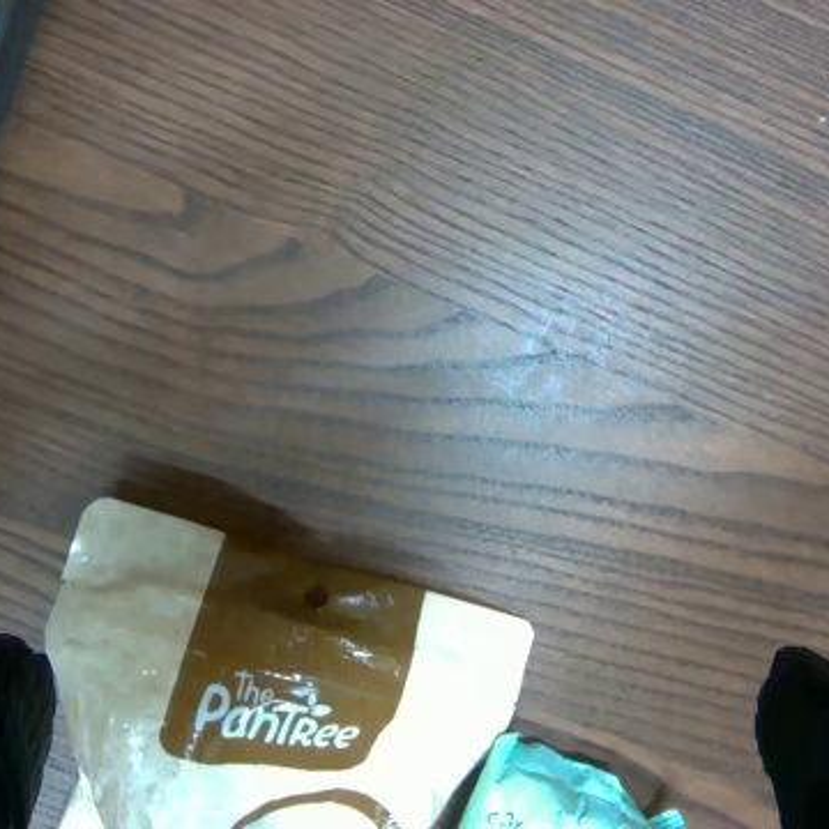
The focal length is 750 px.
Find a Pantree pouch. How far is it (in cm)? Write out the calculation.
Position in the image: (288, 687)
Edges: (47, 645), (472, 766)
Apparent span = √((472 - 47)² + (766 - 645)²) = 442 px
Actual span ≈ 14.3 cm
Distance = focal length × actual span / apparent span = 750 × 14.3 / 442 = 24.3 cm
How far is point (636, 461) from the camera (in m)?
0.261
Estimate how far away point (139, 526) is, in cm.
23.2
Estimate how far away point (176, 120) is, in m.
0.240
